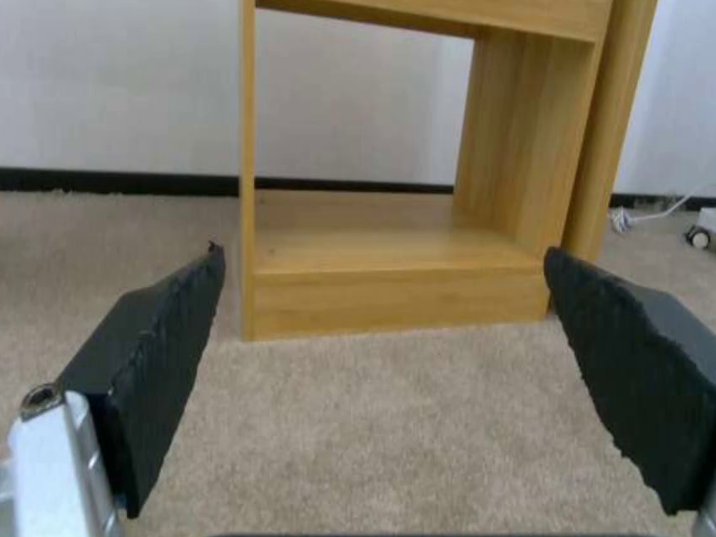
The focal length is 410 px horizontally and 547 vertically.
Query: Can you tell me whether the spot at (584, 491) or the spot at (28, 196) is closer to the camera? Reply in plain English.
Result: Comparing the spot at (584, 491) with the spot at (28, 196), the nearer to the camera is the spot at (584, 491).
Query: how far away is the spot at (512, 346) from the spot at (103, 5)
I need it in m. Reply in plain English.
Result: The Euclidean distance from the spot at (103, 5) to the spot at (512, 346) measures 1.176 m.
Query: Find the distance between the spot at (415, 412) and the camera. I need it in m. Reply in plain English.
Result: The z-distance from the camera to the spot at (415, 412) is 0.587 m.
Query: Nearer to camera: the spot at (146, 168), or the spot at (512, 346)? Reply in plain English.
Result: Of the spot at (512, 346) and the spot at (146, 168), the one nearer the lens is the spot at (512, 346).
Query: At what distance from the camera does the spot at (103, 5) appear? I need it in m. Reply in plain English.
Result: The spot at (103, 5) lies at roughly 1.061 m from the camera.
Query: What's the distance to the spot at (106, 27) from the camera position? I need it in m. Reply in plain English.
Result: Relative to the camera, the spot at (106, 27) sits at a depth of 1.077 m.
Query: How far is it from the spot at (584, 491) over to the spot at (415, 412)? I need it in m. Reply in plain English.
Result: The straight-line distance between the spot at (584, 491) and the spot at (415, 412) is 0.219 m.
